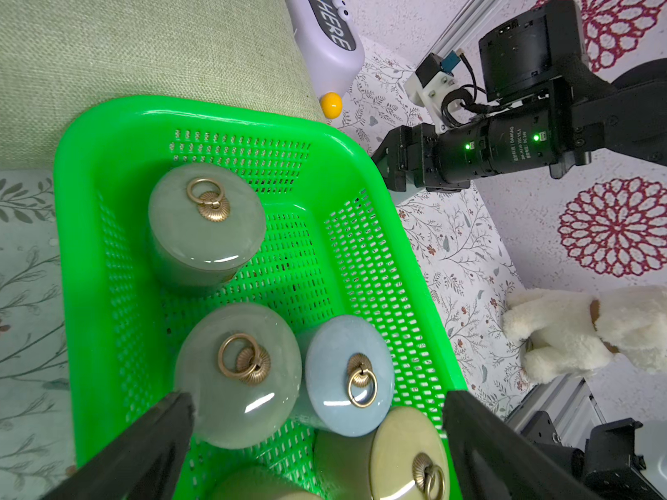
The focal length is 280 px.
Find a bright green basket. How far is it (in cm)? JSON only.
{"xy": [334, 263], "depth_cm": 33.9}
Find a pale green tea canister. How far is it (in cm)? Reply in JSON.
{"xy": [207, 219], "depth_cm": 18.3}
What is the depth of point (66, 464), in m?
0.179
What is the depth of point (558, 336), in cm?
45.5
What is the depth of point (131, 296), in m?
0.206
